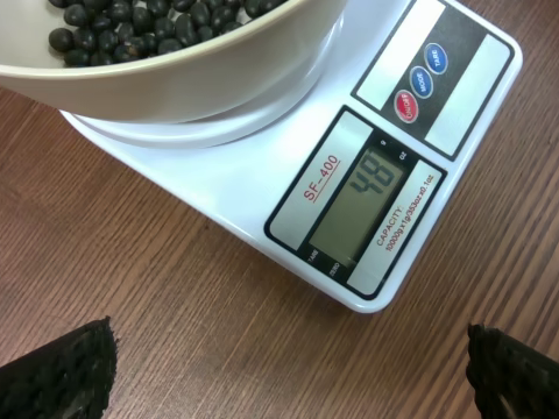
Depth of the point at x=518, y=182 from the viewer?
A. 18.0 cm
B. 43.0 cm
C. 27.8 cm
D. 11.6 cm

A

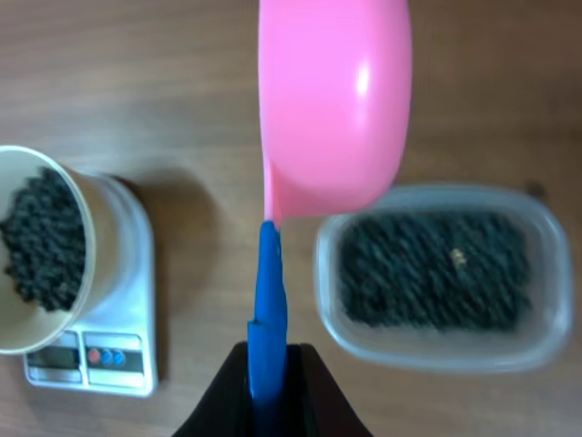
Depth of the point at x=182, y=108 from the viewer?
A. 9.3 cm
B. 19.1 cm
C. 39.0 cm

C

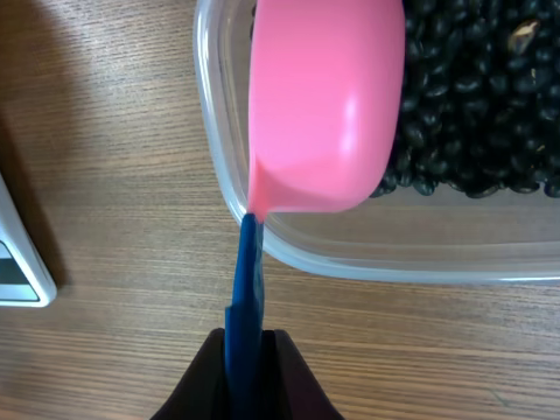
Depth of the point at x=511, y=109 from the viewer?
A. 6.9 cm
B. 15.0 cm
C. 32.7 cm
D. 3.1 cm

B

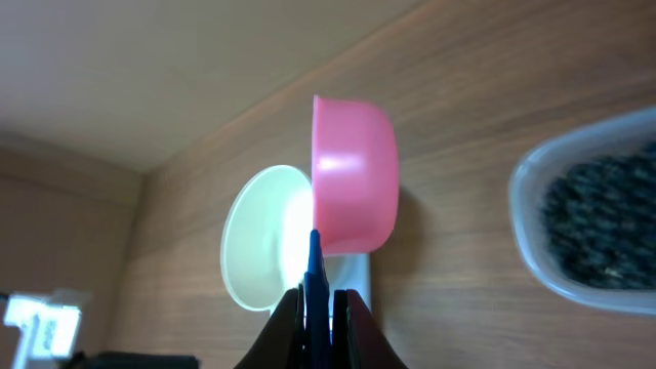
Depth of the point at x=237, y=193 from the viewer?
A. 64.7 cm
B. 41.9 cm

A

